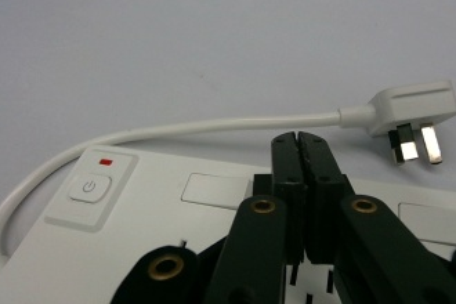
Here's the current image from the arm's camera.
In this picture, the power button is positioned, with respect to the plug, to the left.
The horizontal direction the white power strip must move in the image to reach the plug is right.
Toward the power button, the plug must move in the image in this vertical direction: down.
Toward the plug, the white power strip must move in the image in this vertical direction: up.
